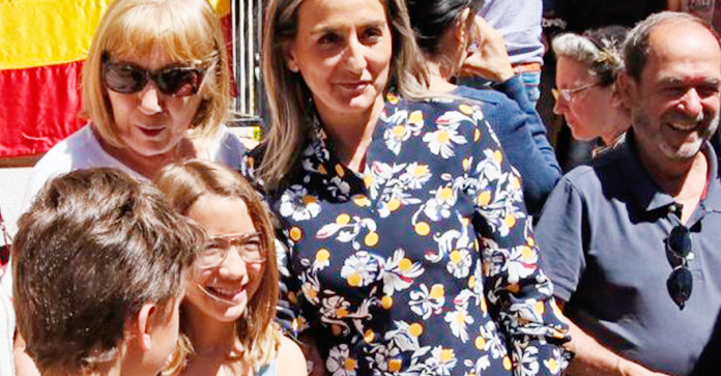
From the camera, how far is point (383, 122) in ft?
8.89

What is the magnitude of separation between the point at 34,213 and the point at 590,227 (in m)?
1.51

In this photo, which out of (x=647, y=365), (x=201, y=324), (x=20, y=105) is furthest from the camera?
(x=20, y=105)

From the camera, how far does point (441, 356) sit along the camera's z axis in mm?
2609

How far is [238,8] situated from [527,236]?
460cm

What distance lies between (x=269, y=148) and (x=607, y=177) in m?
0.83

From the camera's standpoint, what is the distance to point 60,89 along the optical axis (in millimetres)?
6989

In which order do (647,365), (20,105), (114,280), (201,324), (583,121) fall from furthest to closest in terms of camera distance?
(20,105)
(583,121)
(647,365)
(201,324)
(114,280)

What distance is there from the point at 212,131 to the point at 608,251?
94cm

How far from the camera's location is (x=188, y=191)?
7.91 feet

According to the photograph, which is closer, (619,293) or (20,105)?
(619,293)

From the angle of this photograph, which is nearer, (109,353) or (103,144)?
(109,353)

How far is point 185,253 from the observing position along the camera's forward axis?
192cm

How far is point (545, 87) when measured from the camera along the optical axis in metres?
7.54

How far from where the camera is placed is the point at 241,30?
23.6 feet

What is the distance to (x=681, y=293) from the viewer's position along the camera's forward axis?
2963mm

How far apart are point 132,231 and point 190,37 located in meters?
0.98

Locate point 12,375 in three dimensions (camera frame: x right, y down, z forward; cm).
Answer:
(-60, 32, 217)

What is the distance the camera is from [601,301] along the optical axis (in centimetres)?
299

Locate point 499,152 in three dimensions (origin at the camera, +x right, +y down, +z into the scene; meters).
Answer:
(0.29, -0.07, 2.74)

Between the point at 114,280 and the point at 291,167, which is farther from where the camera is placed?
the point at 291,167

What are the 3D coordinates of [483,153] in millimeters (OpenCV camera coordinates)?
(253, -70, 2699)

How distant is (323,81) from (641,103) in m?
0.84
